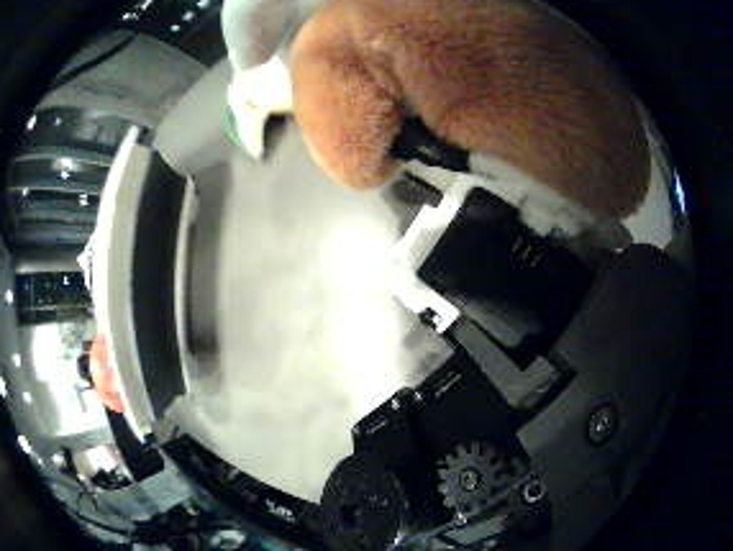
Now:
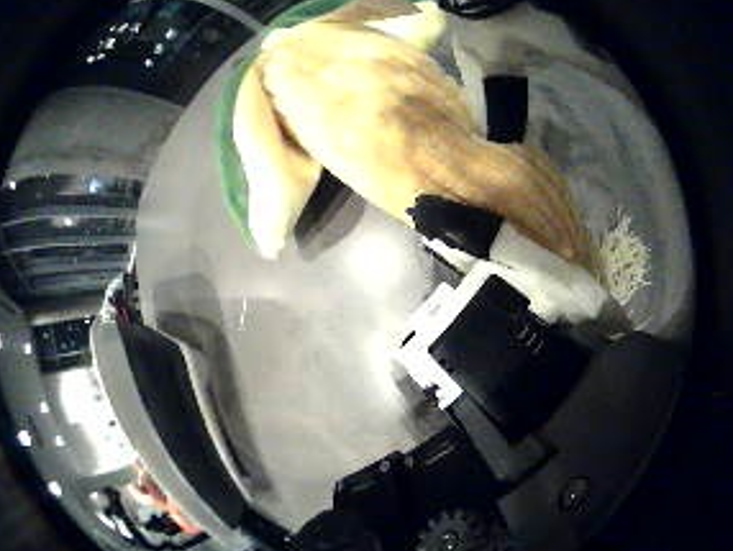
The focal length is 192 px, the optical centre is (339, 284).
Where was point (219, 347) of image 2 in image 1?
[219, 182]
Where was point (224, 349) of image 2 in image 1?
[223, 181]
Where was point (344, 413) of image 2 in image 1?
[315, 181]
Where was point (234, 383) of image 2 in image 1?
[221, 208]
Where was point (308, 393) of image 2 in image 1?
[290, 176]
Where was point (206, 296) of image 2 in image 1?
[222, 149]
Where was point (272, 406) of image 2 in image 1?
[253, 208]
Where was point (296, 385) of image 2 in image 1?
[281, 175]
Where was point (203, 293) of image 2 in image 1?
[220, 148]
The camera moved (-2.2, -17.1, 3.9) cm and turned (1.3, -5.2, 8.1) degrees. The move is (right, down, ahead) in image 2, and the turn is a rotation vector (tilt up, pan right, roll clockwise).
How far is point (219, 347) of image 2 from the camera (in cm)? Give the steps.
In image 1: (219, 182)
Lens distortion: too large to triangulate
Depth by eye: about 18.1 cm
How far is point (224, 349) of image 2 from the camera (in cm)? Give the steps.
In image 1: (223, 181)
Lens distortion: too large to triangulate
Depth by eye: about 17.6 cm
